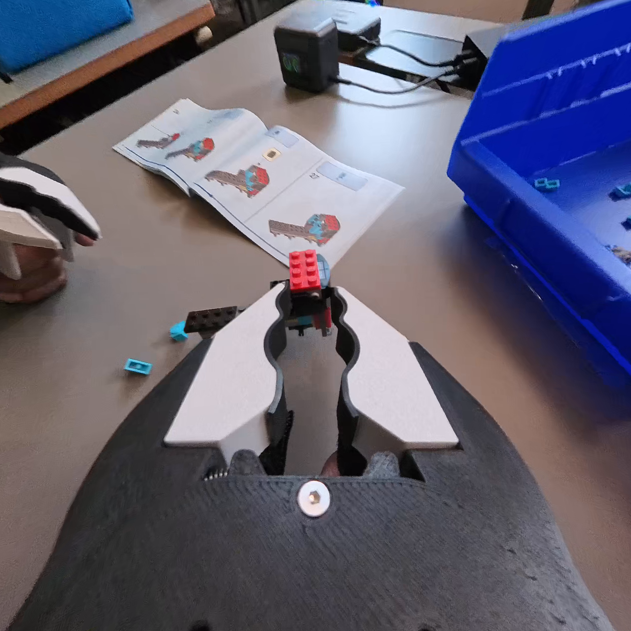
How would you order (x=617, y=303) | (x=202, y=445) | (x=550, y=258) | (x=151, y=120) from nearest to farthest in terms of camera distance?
1. (x=202, y=445)
2. (x=617, y=303)
3. (x=550, y=258)
4. (x=151, y=120)

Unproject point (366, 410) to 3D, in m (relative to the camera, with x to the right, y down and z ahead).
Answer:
(0.013, 0.025, 0.072)

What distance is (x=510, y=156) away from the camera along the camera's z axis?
0.21 m

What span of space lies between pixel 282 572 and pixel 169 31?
1194 mm

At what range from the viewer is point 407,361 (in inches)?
3.45

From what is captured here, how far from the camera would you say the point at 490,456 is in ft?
0.21

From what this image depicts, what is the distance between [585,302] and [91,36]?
4.298 feet

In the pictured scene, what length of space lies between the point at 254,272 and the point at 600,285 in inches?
8.73

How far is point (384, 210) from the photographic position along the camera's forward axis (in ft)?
0.81

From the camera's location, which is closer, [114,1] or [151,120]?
[151,120]

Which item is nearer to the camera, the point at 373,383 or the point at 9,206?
the point at 373,383

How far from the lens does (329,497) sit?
0.170 feet

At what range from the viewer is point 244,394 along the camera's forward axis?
0.245 feet

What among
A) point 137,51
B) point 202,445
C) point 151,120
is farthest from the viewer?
point 137,51

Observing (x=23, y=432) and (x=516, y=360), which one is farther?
(x=23, y=432)

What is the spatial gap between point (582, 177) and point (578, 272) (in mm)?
146

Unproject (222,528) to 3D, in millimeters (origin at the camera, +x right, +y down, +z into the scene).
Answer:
(-16, 36, 47)

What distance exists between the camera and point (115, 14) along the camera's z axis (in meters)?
0.78

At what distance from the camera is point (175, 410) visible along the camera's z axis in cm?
7.0

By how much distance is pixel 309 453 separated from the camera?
16.6 cm

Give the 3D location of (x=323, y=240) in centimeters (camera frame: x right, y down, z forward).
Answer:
(0.7, -6.7, 24.1)

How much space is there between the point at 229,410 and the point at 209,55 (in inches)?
25.90

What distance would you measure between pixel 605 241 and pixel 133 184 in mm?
465
